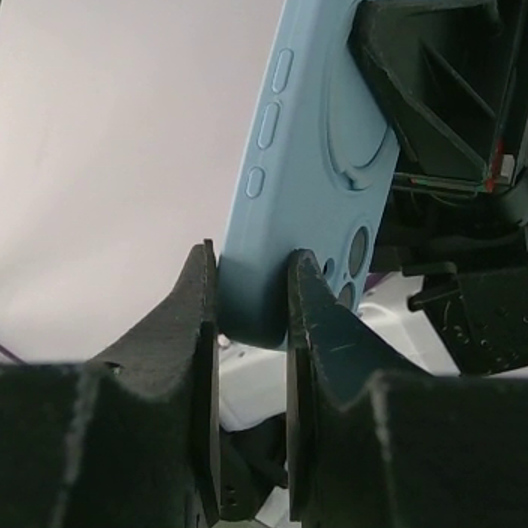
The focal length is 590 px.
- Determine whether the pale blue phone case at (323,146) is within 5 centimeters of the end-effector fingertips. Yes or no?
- yes
